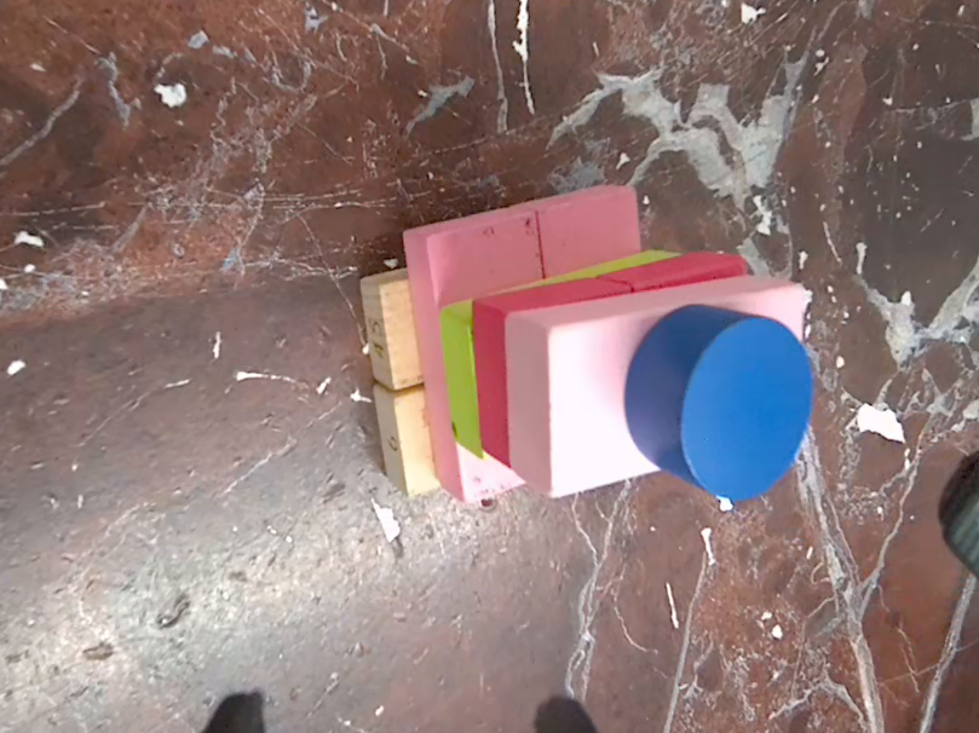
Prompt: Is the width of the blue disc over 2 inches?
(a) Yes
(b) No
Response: b

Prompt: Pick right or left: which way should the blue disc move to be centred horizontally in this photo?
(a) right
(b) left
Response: b

